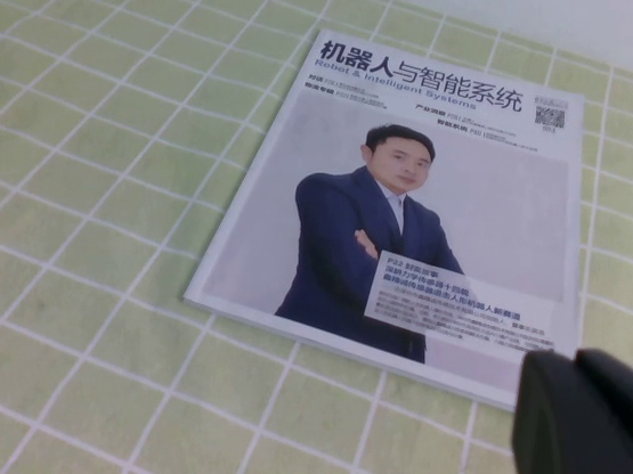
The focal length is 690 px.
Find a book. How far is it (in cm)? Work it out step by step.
Location: (399, 231)
Opposite edges: (255, 158), (579, 264)
Apparent size = sqrt((579 - 255)^2 + (264 - 158)^2) = 341 px
True size: about 21.3 cm
Distance from the camera = focal length * true size / apparent size = 690 * 21.3 / 341 = 43.1 cm
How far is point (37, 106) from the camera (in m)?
0.460
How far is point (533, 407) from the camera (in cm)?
10.9
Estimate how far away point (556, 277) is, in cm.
41.8
